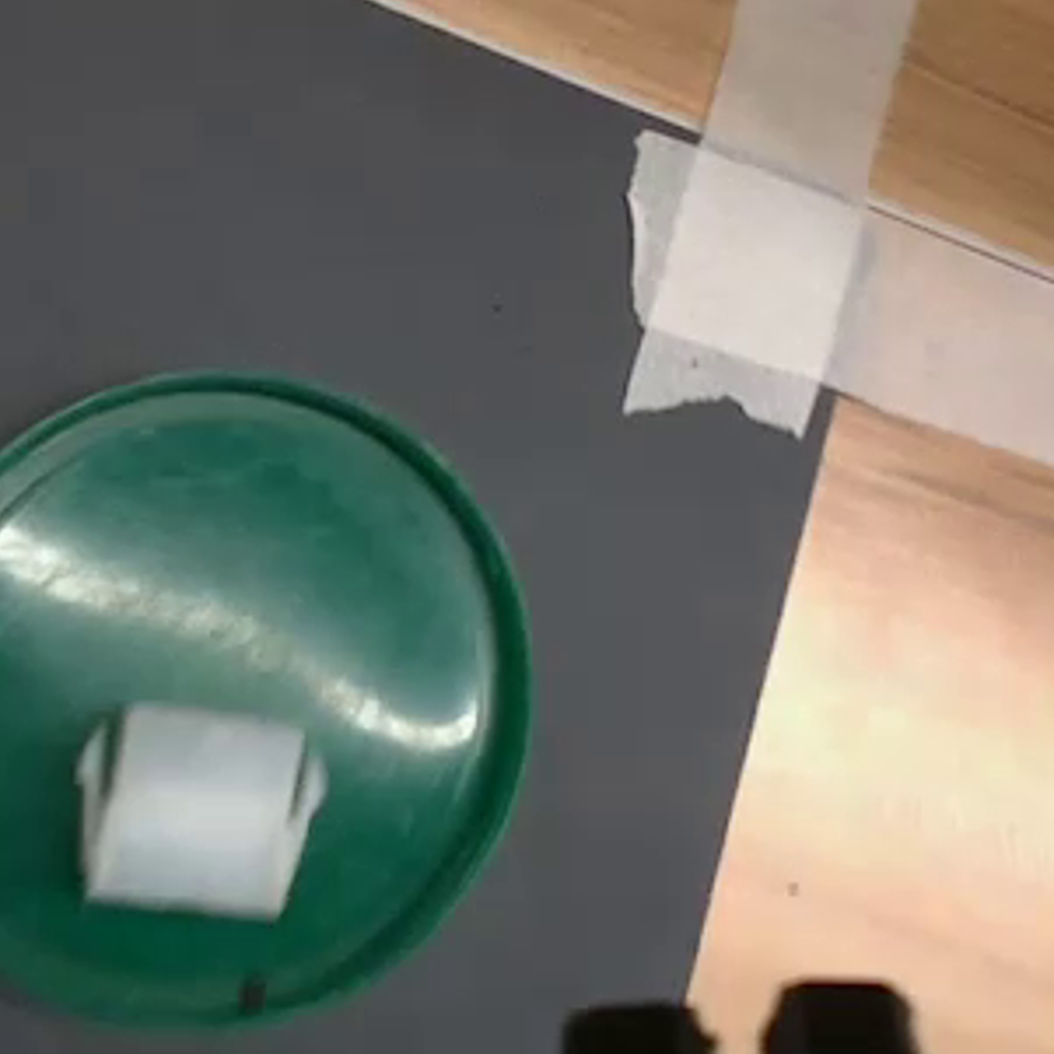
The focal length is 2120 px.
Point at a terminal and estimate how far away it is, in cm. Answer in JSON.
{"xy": [187, 803], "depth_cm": 27.5}
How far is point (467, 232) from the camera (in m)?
0.32
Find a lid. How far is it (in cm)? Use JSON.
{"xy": [201, 691], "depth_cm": 29.2}
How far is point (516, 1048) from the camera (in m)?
0.31
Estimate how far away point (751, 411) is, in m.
0.34
